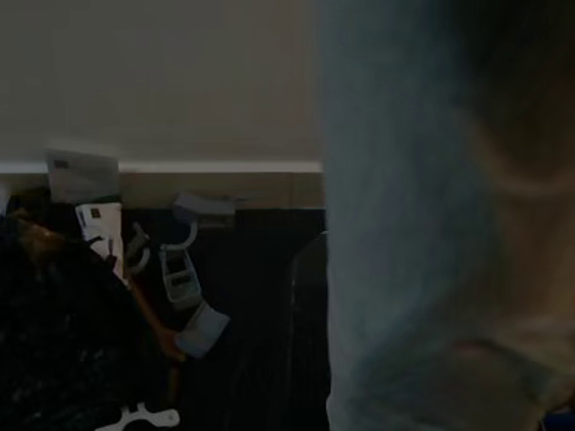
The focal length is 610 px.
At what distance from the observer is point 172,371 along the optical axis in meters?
0.70

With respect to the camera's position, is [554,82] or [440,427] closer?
[440,427]

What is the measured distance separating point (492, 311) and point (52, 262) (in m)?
0.60

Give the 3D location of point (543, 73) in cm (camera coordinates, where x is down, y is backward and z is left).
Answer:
(-2.1, -8.8, -3.8)

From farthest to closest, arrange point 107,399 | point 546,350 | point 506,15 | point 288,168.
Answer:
point 288,168 → point 107,399 → point 506,15 → point 546,350

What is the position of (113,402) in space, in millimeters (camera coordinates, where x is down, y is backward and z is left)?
(193, -653, 179)

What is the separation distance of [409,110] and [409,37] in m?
0.01

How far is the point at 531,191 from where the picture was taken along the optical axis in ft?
0.31

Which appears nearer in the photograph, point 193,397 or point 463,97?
point 463,97

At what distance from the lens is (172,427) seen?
666 mm

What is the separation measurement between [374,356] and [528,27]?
2.09 inches

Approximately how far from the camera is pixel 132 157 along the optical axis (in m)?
0.76

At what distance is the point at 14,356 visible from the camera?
24.78 inches

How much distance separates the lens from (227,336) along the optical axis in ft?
2.41

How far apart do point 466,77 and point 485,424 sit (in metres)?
0.05

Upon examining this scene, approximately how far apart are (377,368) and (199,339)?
2.208 ft

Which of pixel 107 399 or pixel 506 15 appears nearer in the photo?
pixel 506 15

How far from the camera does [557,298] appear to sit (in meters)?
0.06

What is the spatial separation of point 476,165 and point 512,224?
11mm

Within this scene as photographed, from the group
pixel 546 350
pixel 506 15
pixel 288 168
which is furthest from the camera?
pixel 288 168

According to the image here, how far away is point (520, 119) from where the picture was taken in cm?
9.1

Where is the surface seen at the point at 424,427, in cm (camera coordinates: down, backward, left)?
(2.3, -6.7, -1.5)

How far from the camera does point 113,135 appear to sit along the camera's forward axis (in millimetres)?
727
